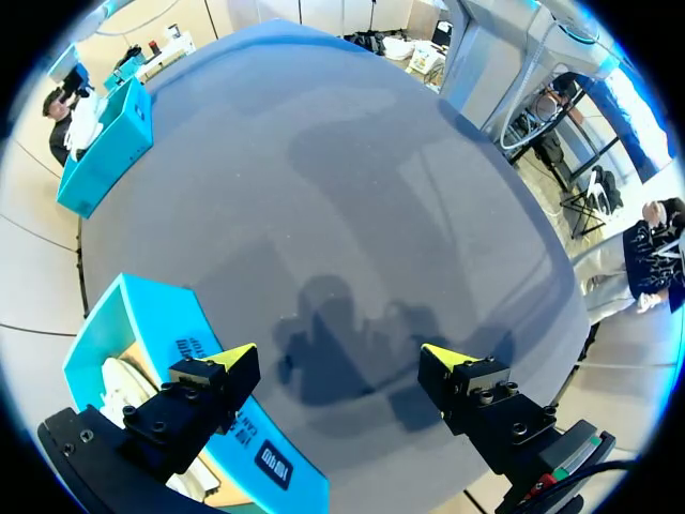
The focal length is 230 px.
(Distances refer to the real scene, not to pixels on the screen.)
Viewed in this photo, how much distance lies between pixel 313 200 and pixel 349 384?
0.262 meters

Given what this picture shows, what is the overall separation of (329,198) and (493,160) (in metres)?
0.359

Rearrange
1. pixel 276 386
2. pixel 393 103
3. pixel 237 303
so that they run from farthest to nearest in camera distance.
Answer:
pixel 393 103 → pixel 237 303 → pixel 276 386

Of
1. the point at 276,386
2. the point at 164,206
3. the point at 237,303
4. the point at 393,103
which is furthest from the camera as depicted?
the point at 393,103

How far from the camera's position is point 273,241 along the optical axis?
0.306 m

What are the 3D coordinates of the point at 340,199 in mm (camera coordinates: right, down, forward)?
(1, -92, 323)

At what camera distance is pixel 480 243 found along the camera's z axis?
0.315 m

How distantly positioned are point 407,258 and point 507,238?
207 mm

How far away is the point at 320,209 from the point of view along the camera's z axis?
1.047 ft

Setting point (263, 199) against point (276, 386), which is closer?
point (276, 386)

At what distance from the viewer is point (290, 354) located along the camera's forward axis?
0.897 feet

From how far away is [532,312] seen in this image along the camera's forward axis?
29.2 cm

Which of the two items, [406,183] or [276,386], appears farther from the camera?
[406,183]

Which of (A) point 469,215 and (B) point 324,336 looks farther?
(A) point 469,215

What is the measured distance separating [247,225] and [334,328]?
7.53 inches

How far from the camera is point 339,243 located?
0.308 m

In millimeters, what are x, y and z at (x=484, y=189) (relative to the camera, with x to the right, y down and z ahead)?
(264, -134, 339)

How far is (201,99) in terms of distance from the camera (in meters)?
0.387

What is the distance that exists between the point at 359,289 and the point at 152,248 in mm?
362

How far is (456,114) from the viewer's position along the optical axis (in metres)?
0.383

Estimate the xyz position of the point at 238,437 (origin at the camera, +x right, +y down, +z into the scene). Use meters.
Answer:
(-0.107, 0.183, 0.166)

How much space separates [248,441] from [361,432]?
0.508 feet

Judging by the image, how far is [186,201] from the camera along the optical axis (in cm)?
31.8
